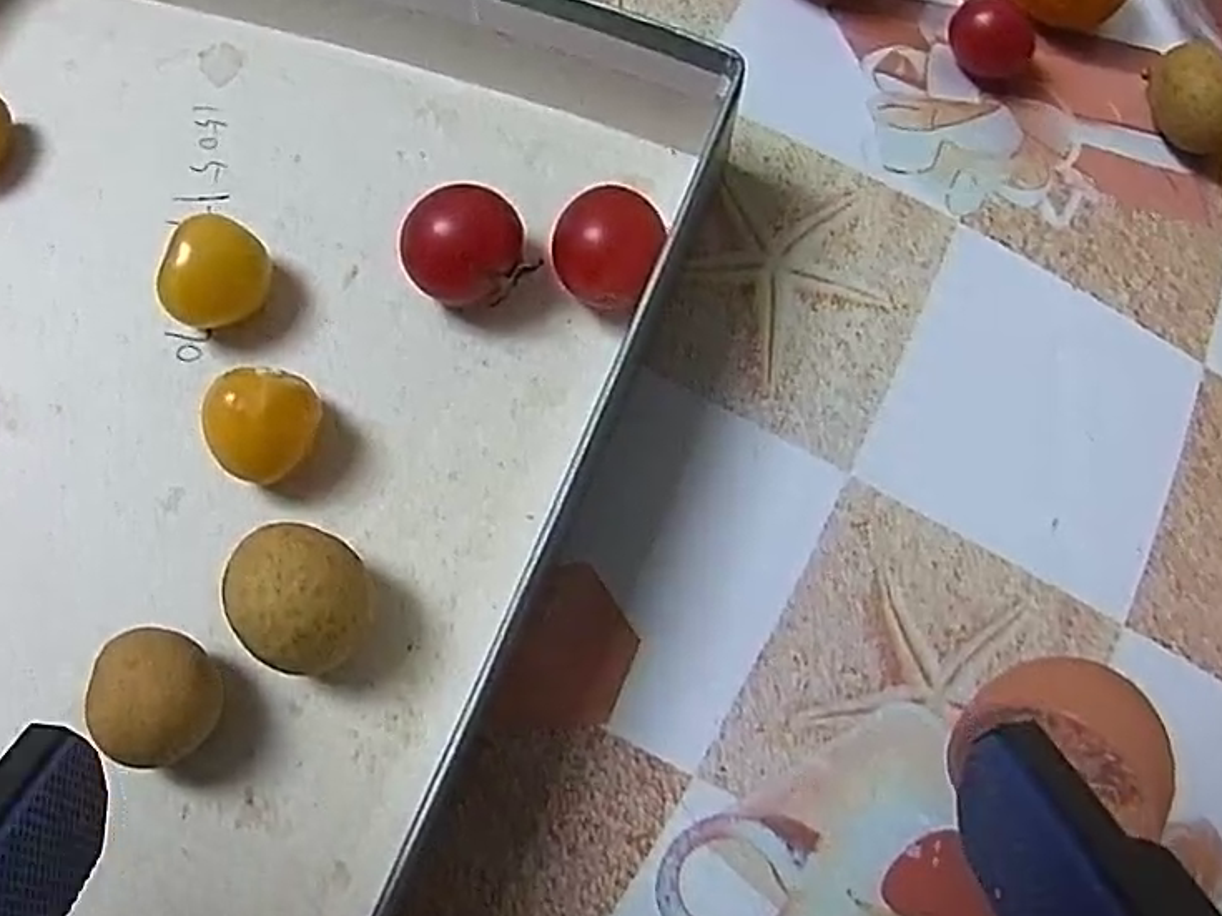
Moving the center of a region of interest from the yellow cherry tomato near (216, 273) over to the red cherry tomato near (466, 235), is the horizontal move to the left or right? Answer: right
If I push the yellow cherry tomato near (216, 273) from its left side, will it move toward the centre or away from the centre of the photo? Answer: toward the centre
